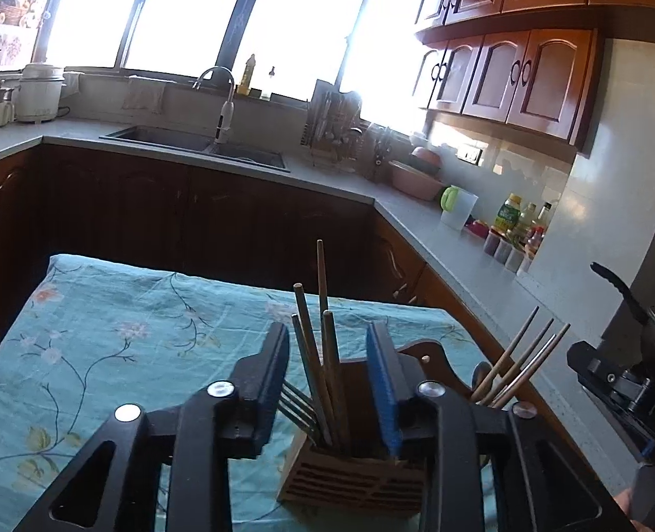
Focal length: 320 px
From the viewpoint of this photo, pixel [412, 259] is 933 mm away.
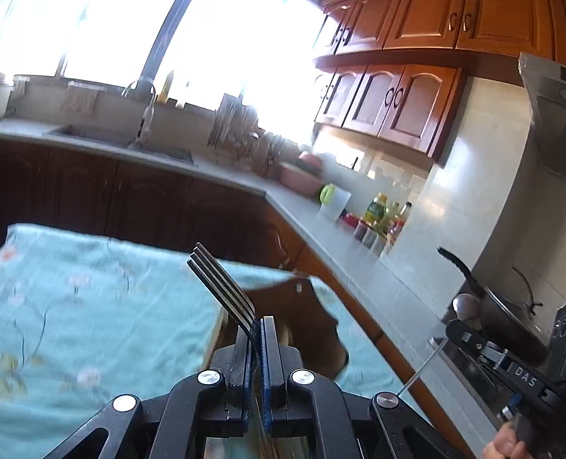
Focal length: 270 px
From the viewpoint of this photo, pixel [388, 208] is 1325 mm away.
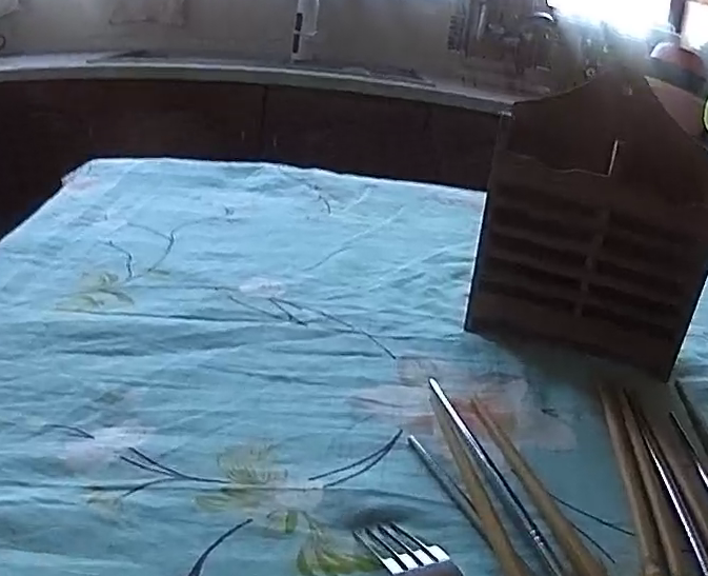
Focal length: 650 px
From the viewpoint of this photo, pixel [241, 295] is 408 mm away.
